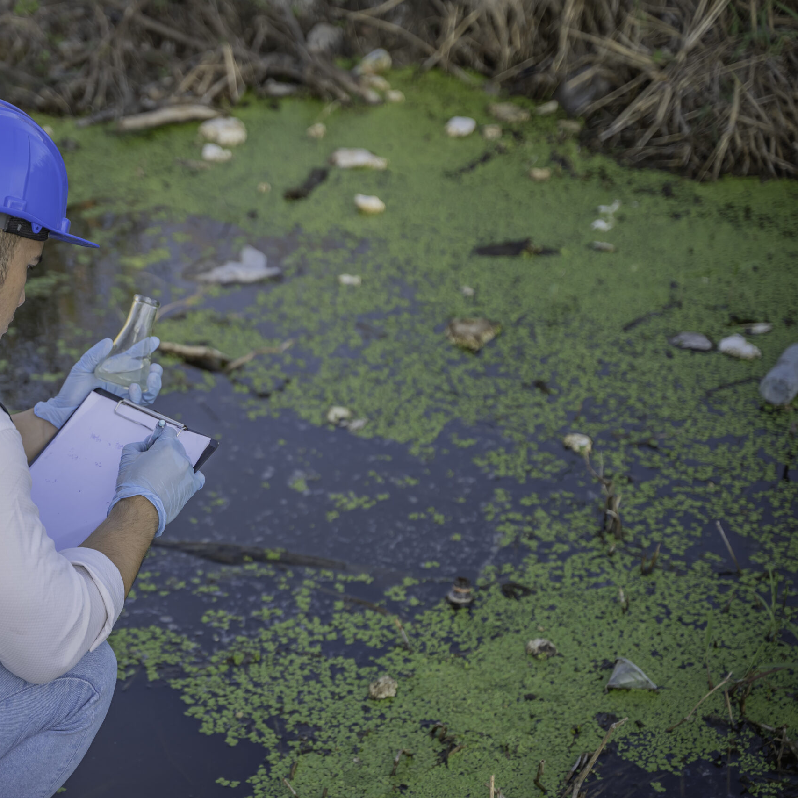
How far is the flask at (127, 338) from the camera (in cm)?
275.0
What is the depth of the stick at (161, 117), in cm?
680.0
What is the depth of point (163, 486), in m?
2.527
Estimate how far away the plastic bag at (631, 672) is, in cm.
365.0
